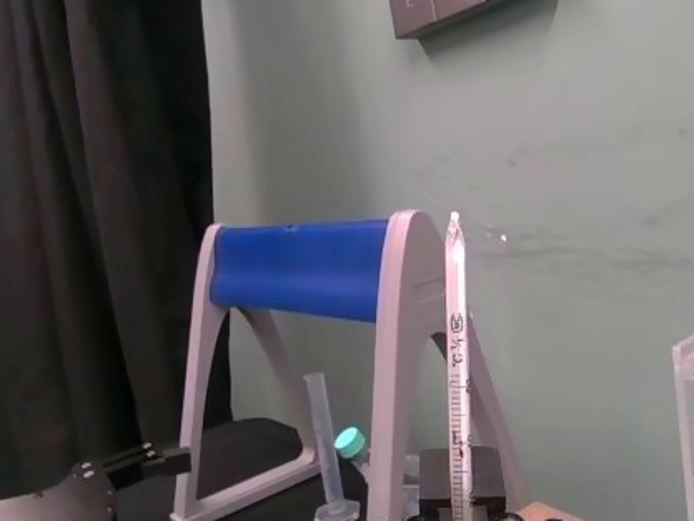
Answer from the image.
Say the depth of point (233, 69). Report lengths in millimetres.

Close to 1369 millimetres.

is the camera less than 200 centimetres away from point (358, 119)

yep

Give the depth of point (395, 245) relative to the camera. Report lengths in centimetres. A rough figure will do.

41 centimetres or so.

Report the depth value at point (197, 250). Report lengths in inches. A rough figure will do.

About 42 inches from the camera.

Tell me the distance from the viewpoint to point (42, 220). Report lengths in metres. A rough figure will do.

I'd estimate 1.09 metres.

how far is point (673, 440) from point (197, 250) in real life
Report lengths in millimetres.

Roughly 731 millimetres.

